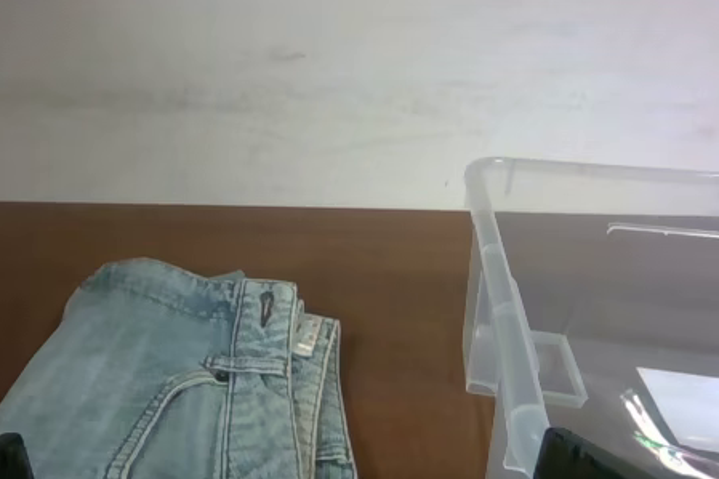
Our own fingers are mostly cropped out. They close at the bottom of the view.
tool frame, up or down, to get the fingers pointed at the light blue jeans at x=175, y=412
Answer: Down
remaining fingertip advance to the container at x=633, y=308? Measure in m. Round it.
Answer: Around 0.26 m
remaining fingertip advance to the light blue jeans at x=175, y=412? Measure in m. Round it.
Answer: Around 0.16 m
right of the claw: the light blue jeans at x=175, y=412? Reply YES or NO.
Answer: NO
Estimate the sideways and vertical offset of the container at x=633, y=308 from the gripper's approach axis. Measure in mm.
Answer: Right 257 mm; down 118 mm
